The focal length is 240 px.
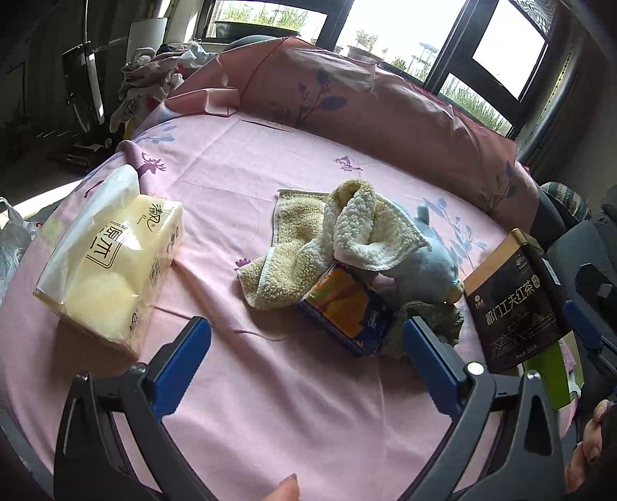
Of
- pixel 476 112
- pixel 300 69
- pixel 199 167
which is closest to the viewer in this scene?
pixel 199 167

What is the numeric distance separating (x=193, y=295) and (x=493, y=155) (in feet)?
2.570

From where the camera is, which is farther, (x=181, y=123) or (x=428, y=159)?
(x=428, y=159)

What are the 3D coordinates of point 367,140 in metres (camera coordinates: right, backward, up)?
(0.135, -0.498, 0.262)

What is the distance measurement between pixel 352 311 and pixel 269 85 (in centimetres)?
52.8

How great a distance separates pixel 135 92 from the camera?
0.360 meters

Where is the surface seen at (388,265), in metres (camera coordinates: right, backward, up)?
(0.059, -0.171, -0.010)

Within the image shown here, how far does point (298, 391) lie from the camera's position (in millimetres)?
152

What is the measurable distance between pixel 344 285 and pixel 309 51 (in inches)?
22.44

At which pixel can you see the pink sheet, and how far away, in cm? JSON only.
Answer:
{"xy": [239, 162], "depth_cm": 31.3}

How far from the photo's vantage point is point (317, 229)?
242mm

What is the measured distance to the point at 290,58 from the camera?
0.414 m

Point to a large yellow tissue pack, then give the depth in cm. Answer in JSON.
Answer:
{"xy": [108, 270], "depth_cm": 11.1}

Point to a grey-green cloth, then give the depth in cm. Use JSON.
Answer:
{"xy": [440, 320], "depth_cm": 17.9}

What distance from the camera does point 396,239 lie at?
0.590ft

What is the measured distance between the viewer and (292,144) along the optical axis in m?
0.397

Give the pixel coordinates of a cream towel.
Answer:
(309, 239)

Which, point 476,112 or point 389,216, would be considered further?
point 476,112

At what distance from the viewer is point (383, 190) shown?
39.0cm

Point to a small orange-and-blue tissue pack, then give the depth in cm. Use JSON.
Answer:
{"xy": [343, 305], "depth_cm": 18.1}

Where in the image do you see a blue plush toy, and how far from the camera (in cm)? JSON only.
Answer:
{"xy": [424, 266], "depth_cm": 17.7}

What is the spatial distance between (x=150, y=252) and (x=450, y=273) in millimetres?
233

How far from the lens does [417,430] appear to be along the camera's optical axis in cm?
14.8
